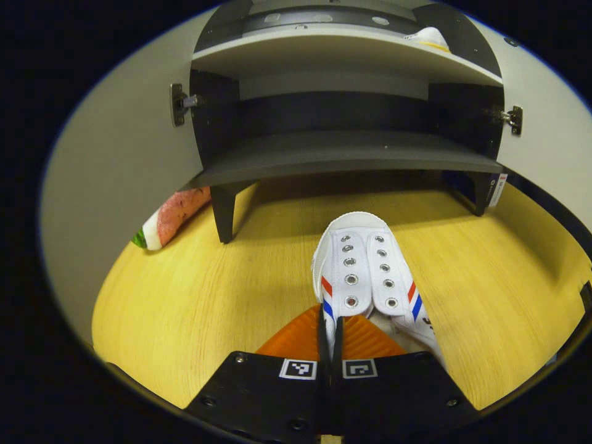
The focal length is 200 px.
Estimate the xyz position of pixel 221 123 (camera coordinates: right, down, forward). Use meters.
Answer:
(-0.125, -0.174, 0.260)

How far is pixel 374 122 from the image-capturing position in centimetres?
35.3

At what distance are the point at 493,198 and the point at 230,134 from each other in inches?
21.66

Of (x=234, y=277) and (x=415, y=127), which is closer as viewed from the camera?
(x=234, y=277)

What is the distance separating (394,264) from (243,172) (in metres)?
0.178

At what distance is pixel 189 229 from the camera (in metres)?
0.344

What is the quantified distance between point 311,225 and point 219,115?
0.250 metres

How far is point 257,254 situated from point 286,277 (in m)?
0.061

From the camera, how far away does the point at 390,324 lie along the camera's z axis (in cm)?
10.6

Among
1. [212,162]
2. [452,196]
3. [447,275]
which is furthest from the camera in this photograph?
[452,196]

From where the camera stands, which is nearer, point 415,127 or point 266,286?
point 266,286

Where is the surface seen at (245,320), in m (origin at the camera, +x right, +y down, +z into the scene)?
(-0.059, 0.120, 0.185)

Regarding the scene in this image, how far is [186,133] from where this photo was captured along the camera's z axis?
0.172 m

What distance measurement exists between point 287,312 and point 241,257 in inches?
4.56

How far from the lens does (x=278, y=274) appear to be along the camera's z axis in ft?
0.770

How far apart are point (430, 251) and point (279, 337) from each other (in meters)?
0.232

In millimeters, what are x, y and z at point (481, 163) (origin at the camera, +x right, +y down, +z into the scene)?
(252, -97, 169)

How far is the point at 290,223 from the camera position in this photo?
0.317 m

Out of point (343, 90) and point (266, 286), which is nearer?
point (266, 286)

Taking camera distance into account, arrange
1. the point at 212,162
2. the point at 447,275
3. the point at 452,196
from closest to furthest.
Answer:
the point at 447,275 < the point at 212,162 < the point at 452,196

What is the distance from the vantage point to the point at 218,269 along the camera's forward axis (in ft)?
0.830

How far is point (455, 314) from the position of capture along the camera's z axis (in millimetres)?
138

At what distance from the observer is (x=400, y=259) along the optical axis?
0.145 meters
